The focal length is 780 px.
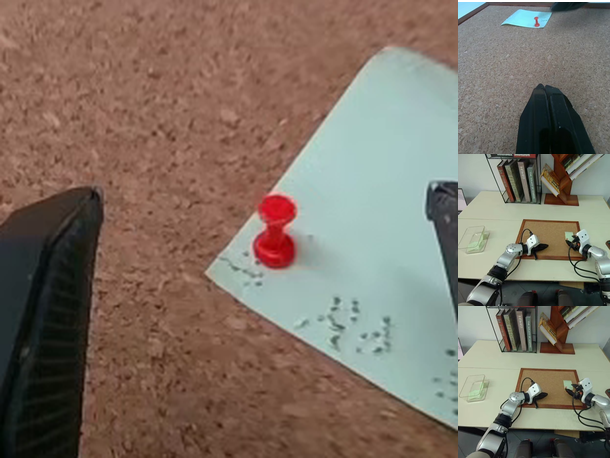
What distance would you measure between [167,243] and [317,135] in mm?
40

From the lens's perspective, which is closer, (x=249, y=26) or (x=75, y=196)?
(x=75, y=196)

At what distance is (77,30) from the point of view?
0.168 metres

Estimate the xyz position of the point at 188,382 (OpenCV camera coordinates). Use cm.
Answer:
(-0.7, 2.4, 12.5)

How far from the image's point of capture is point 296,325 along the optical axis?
13.2 cm

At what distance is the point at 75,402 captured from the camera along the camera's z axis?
9.2 centimetres

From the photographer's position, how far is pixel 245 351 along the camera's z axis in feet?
0.421

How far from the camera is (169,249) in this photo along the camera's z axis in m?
0.138

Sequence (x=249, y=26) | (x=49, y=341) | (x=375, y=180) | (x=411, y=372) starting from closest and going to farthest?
(x=49, y=341) < (x=411, y=372) < (x=375, y=180) < (x=249, y=26)

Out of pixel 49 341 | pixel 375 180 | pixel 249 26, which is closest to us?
pixel 49 341

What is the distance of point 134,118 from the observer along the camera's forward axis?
0.155 meters

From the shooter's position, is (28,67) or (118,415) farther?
(28,67)

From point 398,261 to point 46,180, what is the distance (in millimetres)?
66

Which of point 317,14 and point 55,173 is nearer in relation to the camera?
point 55,173

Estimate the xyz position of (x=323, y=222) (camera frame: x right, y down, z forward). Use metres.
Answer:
(0.017, -0.001, 0.144)

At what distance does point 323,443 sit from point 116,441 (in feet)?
0.102

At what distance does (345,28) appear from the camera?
175mm

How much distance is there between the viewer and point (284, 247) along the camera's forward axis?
0.454ft

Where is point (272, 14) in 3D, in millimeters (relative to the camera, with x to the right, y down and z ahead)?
(10, -50, 176)

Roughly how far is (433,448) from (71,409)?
6.0 cm

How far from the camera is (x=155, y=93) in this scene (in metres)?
0.159

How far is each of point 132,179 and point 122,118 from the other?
0.61 inches

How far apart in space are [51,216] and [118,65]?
76 mm
